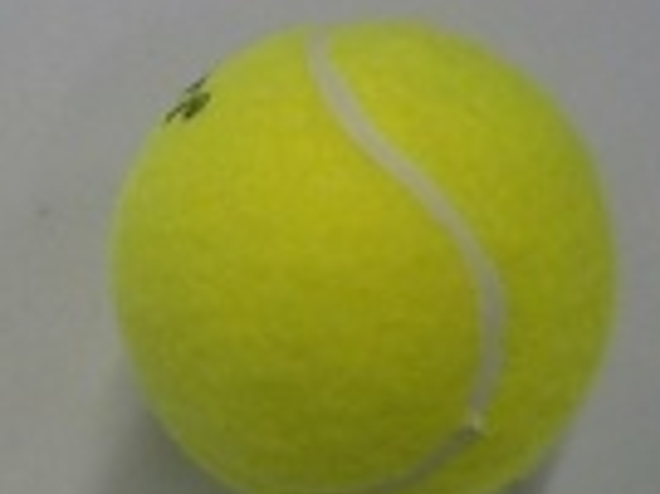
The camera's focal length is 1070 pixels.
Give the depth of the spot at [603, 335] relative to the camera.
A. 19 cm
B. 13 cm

B. 13 cm

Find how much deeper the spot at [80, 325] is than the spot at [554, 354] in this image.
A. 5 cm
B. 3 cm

A. 5 cm

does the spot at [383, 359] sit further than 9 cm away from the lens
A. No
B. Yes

B. Yes

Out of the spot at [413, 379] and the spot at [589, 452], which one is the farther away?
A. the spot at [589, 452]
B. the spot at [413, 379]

A. the spot at [589, 452]

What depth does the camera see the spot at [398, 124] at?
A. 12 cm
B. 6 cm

A. 12 cm

